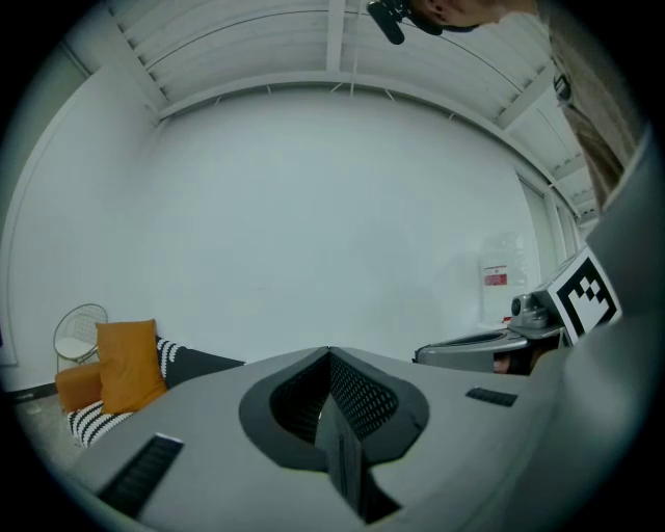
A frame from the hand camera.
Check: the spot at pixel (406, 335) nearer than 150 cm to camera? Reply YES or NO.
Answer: YES
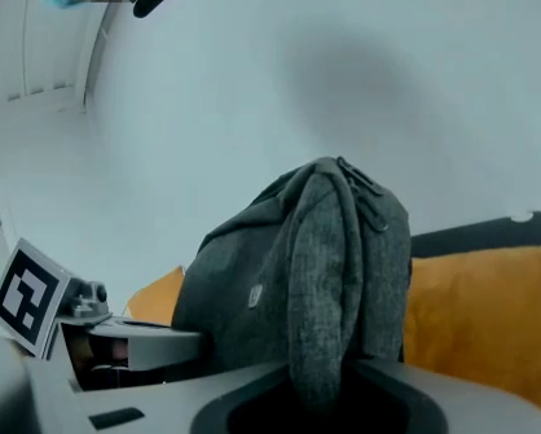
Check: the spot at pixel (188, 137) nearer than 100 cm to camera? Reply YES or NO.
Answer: YES
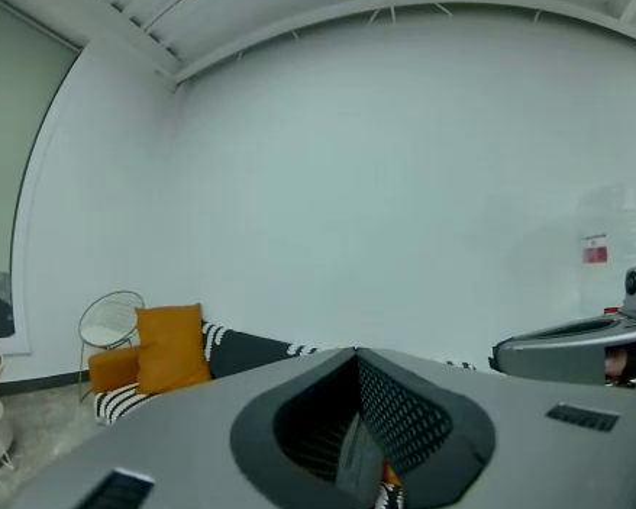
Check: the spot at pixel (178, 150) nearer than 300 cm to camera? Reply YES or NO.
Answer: YES
